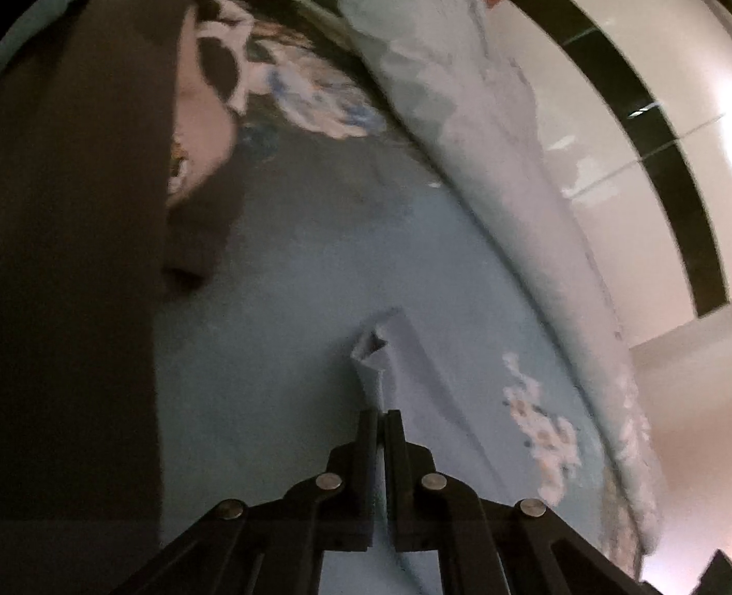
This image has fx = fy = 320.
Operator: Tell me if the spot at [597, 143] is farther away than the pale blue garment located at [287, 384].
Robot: Yes.
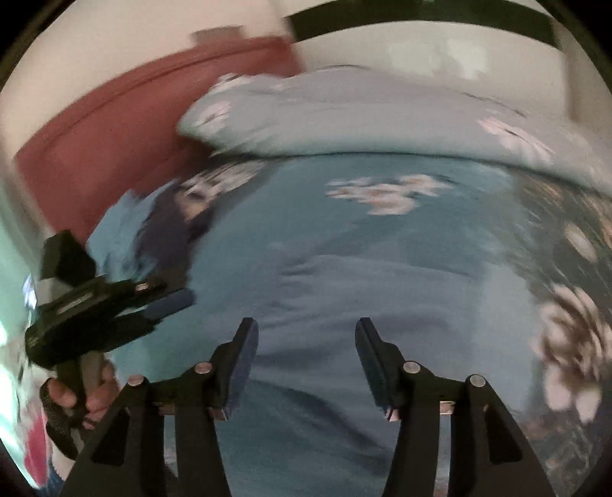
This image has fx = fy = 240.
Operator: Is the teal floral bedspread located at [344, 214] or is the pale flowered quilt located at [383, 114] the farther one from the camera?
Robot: pale flowered quilt
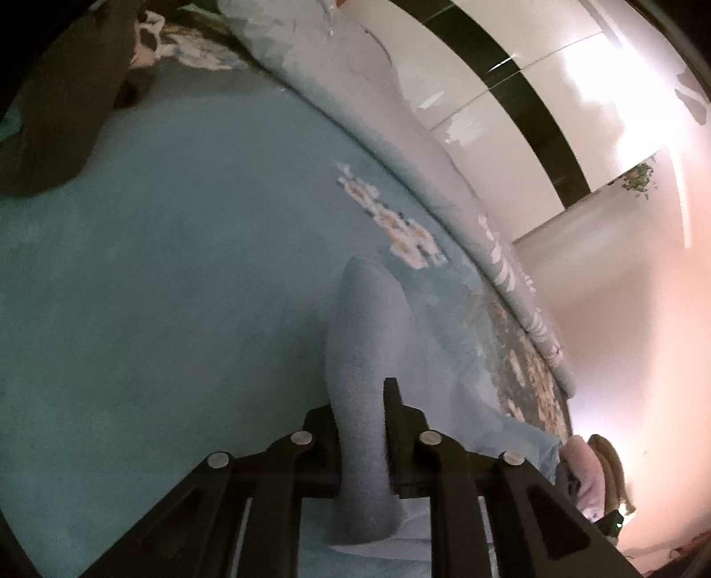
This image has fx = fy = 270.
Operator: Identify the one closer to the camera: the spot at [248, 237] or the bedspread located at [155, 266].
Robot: bedspread located at [155, 266]
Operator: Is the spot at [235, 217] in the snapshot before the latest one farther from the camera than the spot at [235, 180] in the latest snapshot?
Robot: Yes.
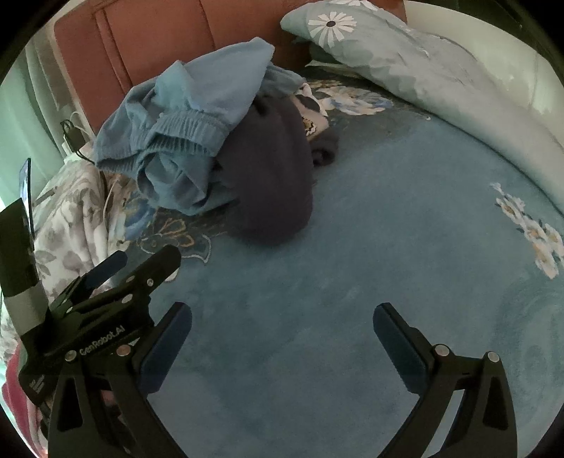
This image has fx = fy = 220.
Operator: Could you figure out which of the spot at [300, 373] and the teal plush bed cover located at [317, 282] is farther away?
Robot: teal plush bed cover located at [317, 282]
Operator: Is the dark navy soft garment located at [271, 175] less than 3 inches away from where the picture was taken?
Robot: No.
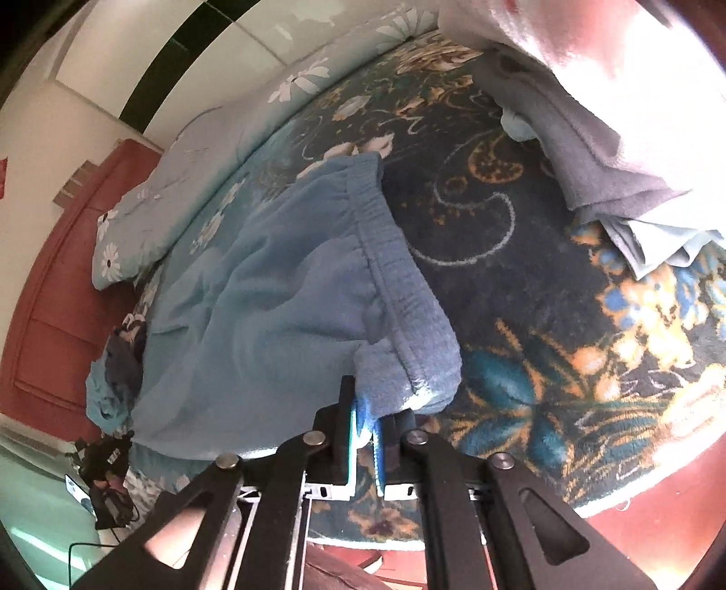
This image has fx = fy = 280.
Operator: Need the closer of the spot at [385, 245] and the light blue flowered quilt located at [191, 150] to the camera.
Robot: spot at [385, 245]
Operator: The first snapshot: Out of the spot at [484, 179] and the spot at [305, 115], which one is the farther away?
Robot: spot at [484, 179]
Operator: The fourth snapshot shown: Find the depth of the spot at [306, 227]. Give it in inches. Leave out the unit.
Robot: 8.4
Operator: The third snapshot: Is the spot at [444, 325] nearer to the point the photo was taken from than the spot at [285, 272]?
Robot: No.
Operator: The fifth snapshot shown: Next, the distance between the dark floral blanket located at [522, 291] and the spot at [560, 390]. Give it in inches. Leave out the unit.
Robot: 2.0
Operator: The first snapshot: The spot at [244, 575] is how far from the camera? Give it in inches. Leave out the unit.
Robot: 1.8
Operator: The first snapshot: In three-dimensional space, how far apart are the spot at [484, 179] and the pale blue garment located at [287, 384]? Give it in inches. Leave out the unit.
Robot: 13.6
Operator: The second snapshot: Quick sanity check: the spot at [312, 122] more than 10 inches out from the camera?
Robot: Yes.
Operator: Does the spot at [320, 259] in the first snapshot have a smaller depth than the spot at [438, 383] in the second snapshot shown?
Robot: No.
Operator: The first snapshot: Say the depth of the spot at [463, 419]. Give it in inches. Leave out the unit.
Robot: 8.3
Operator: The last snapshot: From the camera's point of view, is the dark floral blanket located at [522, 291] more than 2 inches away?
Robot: Yes.
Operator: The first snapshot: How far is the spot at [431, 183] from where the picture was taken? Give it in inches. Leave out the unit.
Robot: 13.8
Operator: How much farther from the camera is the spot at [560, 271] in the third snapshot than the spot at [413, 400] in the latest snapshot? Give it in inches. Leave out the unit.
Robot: 88.3
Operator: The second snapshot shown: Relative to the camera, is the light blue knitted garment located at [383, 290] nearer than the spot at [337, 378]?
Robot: No.
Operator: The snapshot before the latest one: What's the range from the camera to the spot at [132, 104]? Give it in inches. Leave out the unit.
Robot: 6.4
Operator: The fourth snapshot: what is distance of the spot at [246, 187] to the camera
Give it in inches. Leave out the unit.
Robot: 6.9
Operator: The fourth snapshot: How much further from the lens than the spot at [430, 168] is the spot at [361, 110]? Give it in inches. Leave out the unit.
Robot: 4.9
